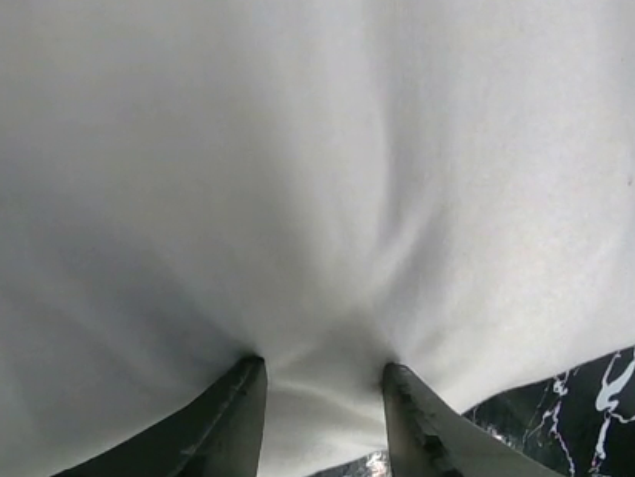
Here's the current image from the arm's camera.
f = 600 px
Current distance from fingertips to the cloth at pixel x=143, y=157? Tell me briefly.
Roughly 0.067 m.
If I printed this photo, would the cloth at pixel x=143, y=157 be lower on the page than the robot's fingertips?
No.
